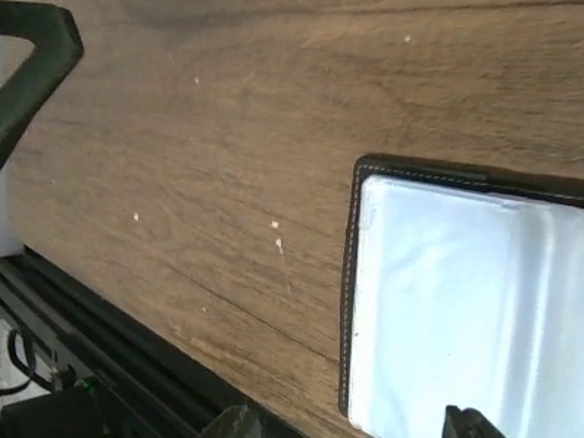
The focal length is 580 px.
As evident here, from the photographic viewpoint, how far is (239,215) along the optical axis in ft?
0.920

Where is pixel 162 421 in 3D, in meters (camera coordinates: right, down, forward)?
(-0.079, 0.125, 0.358)

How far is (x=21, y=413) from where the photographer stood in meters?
0.377

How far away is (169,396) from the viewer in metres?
0.361

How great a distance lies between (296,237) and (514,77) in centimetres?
11.6

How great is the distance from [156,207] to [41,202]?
207 mm

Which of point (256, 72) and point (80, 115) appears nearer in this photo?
point (256, 72)

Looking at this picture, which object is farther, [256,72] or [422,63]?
[256,72]

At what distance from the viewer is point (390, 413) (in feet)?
0.658

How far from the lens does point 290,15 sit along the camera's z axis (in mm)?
240

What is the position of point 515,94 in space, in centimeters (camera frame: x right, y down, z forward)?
(6.6, -3.7, 16.5)

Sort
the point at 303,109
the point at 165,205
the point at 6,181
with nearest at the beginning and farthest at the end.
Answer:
the point at 303,109 < the point at 165,205 < the point at 6,181

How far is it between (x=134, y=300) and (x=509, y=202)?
0.929ft

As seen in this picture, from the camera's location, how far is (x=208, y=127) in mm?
294

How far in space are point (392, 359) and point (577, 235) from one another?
8.1 centimetres

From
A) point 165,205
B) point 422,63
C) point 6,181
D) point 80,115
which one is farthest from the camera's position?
point 6,181

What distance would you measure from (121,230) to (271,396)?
0.556 feet

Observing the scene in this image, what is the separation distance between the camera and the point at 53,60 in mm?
179

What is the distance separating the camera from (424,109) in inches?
7.54

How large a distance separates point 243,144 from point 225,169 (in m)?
0.019

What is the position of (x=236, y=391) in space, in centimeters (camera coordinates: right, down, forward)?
(-2.9, 9.1, 30.2)

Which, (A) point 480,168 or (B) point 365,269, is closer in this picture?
(A) point 480,168

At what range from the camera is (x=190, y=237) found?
1.044ft
